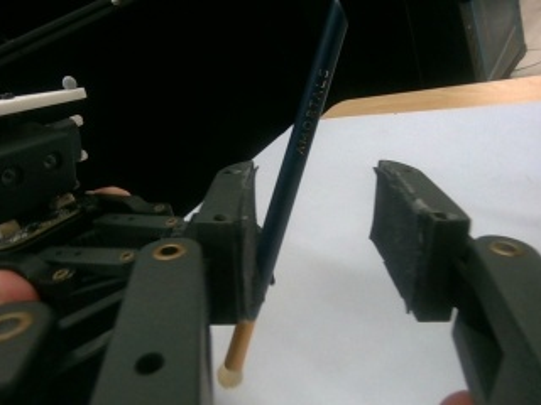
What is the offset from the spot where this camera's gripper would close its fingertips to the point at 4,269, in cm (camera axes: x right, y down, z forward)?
(-11.2, 1.8, 2.6)

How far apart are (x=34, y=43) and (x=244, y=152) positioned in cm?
66.5

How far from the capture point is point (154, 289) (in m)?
0.063

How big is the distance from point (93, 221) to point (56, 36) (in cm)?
99.5

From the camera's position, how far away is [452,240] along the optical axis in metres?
0.076

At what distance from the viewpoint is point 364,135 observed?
0.458 m

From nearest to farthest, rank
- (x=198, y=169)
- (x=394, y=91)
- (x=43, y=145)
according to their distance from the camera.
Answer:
1. (x=43, y=145)
2. (x=198, y=169)
3. (x=394, y=91)

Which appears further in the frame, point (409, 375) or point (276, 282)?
point (276, 282)

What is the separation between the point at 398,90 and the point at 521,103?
111.0 cm

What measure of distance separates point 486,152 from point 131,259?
31.3 cm

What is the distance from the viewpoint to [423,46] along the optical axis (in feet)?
4.162

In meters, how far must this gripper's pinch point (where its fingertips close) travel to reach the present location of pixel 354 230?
0.221

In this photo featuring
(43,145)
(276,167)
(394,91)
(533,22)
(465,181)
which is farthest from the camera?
(533,22)

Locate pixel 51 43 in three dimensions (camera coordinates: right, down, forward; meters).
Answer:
(-0.545, -0.399, 0.942)

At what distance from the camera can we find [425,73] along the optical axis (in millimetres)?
1312

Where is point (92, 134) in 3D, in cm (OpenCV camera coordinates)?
(-49.1, -18.9, 104.0)

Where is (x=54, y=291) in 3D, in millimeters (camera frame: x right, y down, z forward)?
(-71, 29, 125)

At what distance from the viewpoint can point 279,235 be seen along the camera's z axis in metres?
0.116

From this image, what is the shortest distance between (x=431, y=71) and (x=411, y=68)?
0.084 meters

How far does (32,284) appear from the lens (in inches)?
5.08

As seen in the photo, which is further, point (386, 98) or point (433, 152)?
point (386, 98)

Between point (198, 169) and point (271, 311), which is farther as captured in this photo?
point (198, 169)

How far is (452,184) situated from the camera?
306mm

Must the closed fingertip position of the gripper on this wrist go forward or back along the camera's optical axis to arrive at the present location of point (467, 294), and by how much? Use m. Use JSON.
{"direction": "back", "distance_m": 0.039}

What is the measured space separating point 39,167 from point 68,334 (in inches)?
4.80

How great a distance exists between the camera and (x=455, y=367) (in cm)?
19.1

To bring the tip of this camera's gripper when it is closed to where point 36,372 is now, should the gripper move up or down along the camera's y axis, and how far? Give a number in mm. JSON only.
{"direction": "down", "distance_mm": 17}
